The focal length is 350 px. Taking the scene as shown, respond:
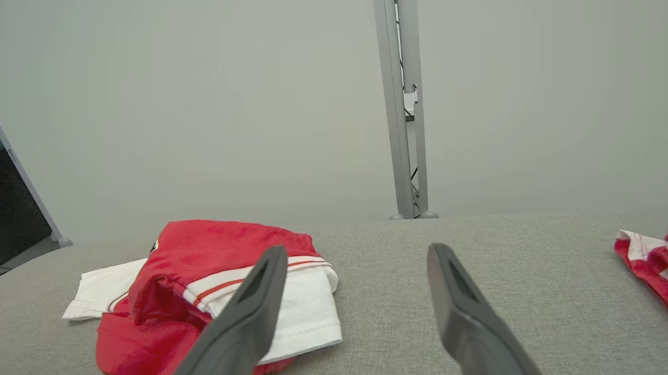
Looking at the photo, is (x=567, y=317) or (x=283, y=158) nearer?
(x=567, y=317)

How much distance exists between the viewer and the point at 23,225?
1658 mm

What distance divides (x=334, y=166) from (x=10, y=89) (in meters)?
0.800

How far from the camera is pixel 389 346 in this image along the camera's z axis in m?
0.237

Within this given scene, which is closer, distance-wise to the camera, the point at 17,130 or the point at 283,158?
the point at 283,158

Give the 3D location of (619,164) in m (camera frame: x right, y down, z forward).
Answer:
(0.532, -0.045, 0.619)

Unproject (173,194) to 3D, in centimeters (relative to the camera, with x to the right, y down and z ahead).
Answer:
(-39.1, 1.9, 87.5)

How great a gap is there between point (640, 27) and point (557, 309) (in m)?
0.563

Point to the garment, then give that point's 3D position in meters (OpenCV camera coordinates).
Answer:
[198, 282], at (-0.089, 0.062, 0.227)

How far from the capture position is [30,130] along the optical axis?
899 mm

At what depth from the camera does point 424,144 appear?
27.68 inches

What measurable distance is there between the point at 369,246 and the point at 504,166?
1.396 feet

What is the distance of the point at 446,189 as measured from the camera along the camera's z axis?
724 millimetres

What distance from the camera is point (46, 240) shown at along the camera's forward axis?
5.577 ft

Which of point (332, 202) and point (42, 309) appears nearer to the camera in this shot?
point (42, 309)

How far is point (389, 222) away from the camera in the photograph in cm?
46.7

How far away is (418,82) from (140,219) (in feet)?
2.519

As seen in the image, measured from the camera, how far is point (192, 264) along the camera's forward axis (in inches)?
9.78
